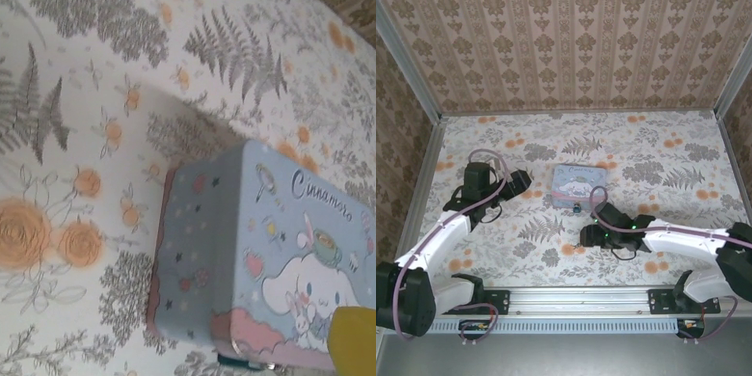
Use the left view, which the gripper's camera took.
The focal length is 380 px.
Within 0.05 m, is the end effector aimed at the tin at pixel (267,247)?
no
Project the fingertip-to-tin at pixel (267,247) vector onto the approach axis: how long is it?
0.114 m
